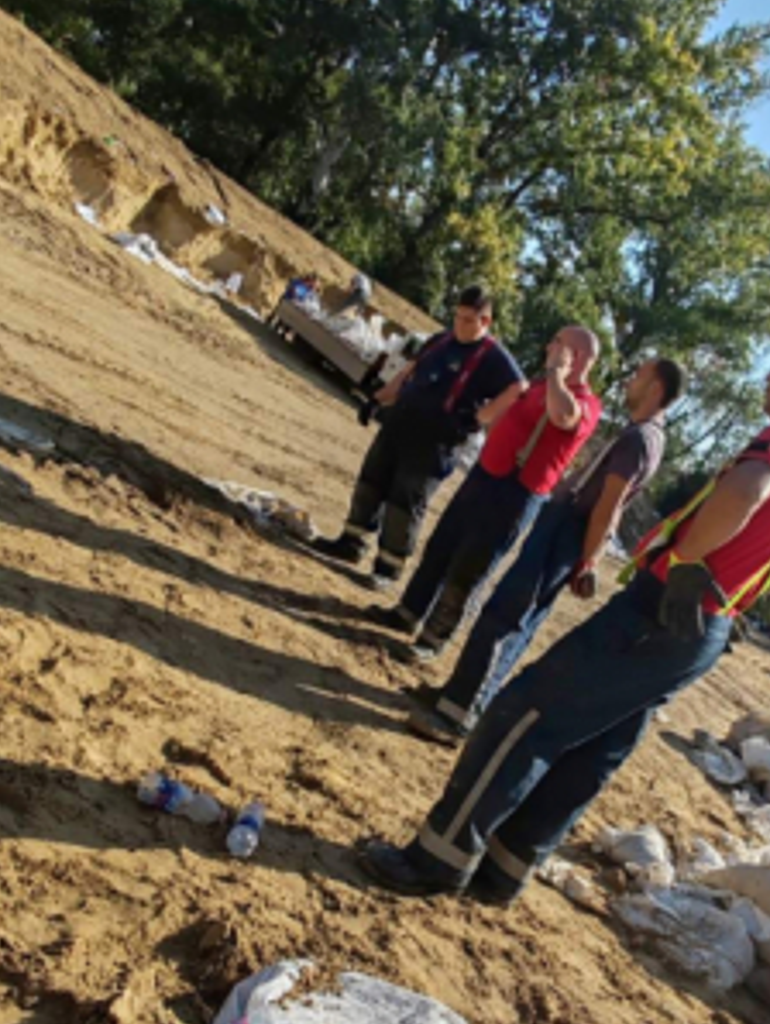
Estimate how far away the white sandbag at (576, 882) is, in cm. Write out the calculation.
Edge pixels: (542, 866), (607, 913)
Physical size ~ 31.4 cm
Size in the image = sqrt((607 - 542)**2 + (913 - 866)**2) = 80 px
Focal length ~ 980 px
Distance = focal length * physical size / size in the image = 980 * 31.4 / 80 = 384.6 cm
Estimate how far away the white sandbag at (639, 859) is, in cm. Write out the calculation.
Edge pixels: (596, 853), (672, 853)
Physical size ~ 33.0 cm
Size in the image = 672 - 596 = 76 px
Distance = focal length * physical size / size in the image = 980 * 33.0 / 76 = 425.5 cm
